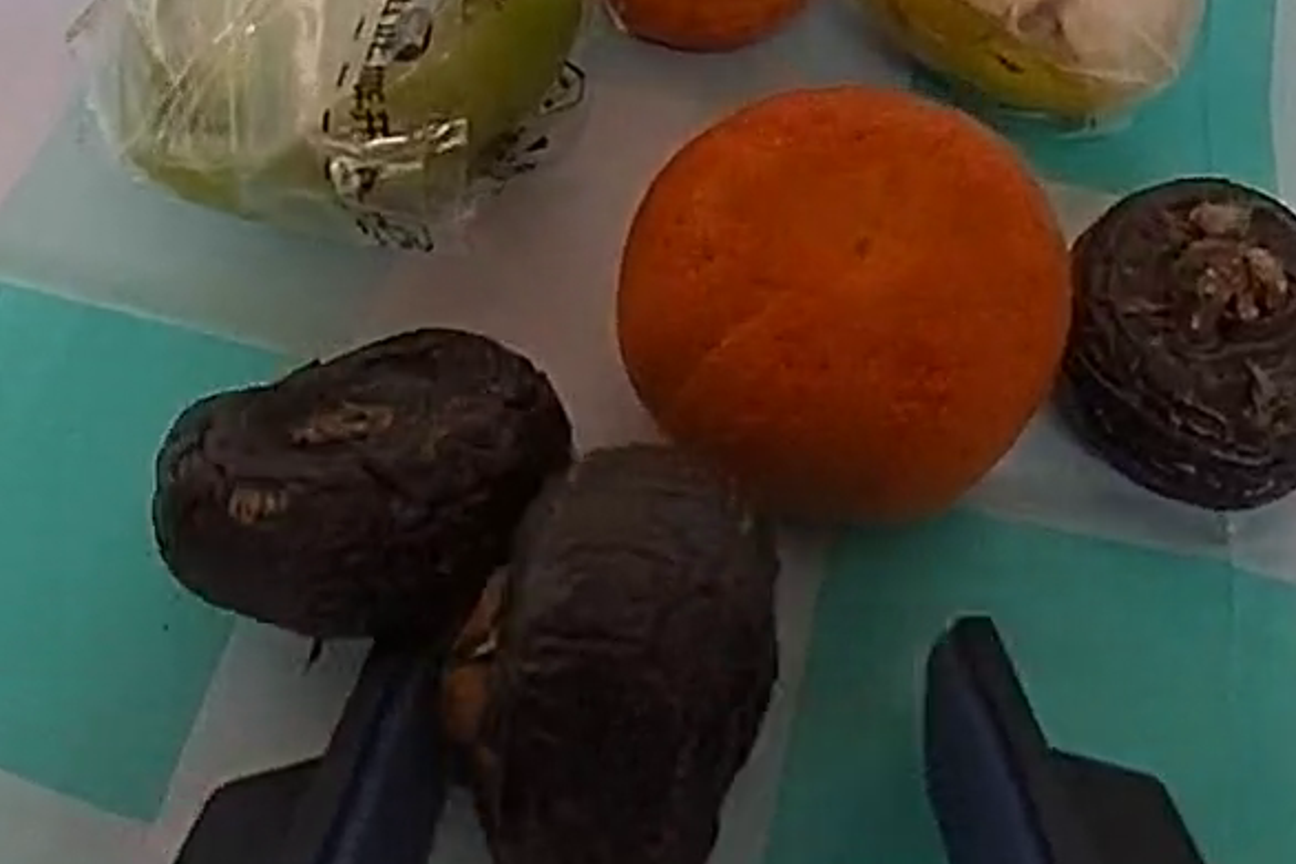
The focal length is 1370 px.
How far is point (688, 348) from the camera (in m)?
0.127
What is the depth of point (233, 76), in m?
0.145
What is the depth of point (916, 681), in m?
0.135
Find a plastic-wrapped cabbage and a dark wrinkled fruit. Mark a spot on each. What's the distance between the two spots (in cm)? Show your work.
Plastic-wrapped cabbage: at (337, 34), depth ≈ 13.7 cm
Dark wrinkled fruit: at (361, 493), depth ≈ 11.4 cm
Offset in the image plane ≈ 4.6 cm
Depth offset = 13.7 − 11.4 = 2.3 cm
Straight-line distance = √(offset in the image plane² + depth offset²) = √(4.6² + 2.3²) = 5.1 cm
